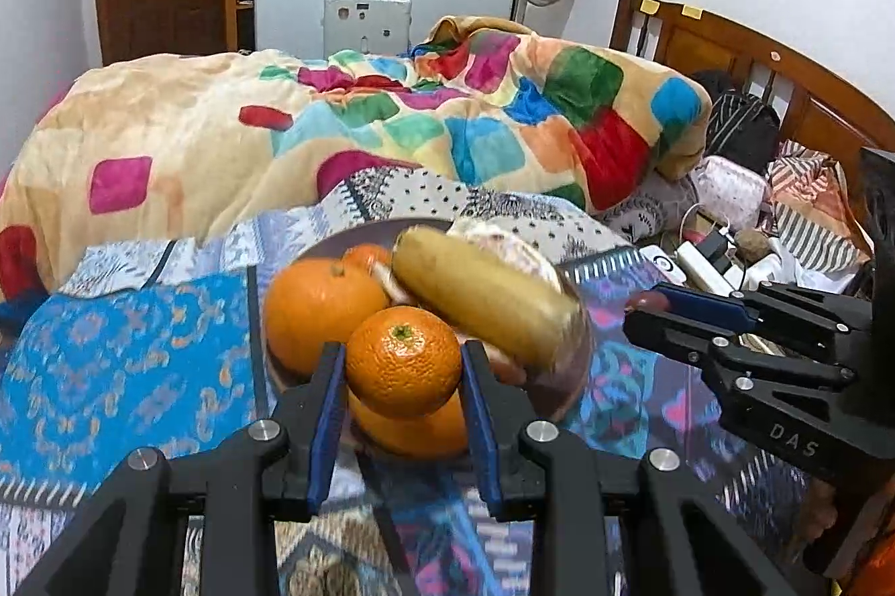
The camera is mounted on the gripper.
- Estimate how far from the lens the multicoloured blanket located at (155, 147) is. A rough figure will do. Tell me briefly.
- Close to 18 inches.
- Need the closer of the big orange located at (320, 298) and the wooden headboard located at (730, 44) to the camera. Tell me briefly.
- The big orange is nearer the lens.
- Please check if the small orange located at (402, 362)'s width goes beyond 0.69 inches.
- yes
